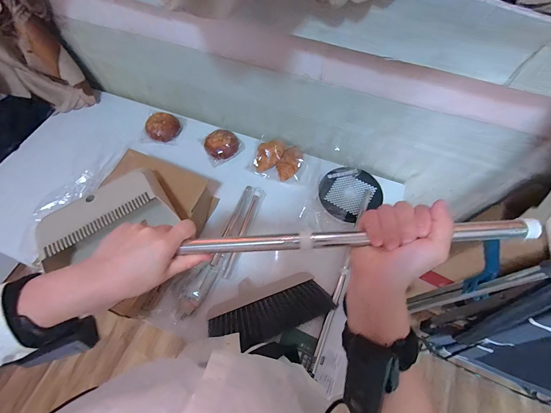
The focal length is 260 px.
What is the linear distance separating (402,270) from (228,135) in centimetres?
66.2

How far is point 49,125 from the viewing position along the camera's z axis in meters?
0.866

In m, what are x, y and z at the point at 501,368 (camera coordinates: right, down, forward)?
(0.877, 0.629, 1.004)

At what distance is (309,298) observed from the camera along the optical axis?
602mm

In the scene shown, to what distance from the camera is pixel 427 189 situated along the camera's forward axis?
76.5 cm

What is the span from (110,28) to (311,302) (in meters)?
0.955

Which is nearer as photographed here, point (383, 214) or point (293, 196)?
point (383, 214)

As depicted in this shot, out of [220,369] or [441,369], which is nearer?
[220,369]

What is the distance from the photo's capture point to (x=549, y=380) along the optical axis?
882 mm

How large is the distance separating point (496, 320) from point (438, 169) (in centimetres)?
43.7

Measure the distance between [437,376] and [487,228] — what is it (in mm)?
1218

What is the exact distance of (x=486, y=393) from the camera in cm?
106.7

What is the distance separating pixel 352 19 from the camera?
0.437 meters

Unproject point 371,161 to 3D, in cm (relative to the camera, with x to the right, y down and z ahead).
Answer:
(28.2, -13.2, 75.5)

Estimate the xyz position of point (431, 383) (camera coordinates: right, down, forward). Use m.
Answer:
(0.678, 0.771, 1.127)

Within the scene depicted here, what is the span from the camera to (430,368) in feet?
3.770

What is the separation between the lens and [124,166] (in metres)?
0.674

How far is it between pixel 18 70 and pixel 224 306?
41.84 inches

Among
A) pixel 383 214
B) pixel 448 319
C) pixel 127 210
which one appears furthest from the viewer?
pixel 448 319

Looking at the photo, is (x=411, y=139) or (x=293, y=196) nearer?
(x=411, y=139)

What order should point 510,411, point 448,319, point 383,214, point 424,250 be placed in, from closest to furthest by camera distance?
point 424,250 → point 383,214 → point 448,319 → point 510,411

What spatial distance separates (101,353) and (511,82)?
0.907m

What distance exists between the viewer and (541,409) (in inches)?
41.79
